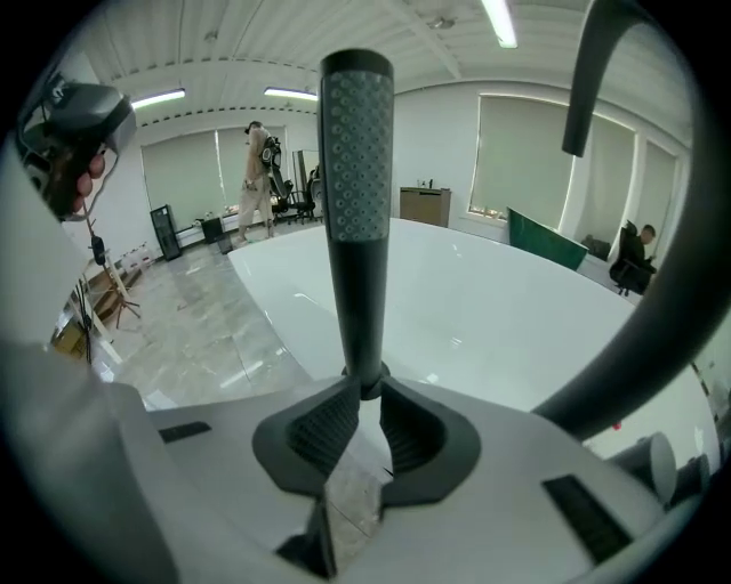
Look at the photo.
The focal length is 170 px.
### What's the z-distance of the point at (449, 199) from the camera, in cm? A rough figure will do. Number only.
278

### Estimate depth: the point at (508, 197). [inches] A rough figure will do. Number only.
88

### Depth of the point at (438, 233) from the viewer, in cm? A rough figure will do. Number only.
76

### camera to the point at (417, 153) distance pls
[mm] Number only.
2828

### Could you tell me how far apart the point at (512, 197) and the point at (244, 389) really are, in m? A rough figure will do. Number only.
3.98

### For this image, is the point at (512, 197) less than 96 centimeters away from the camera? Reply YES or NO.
NO

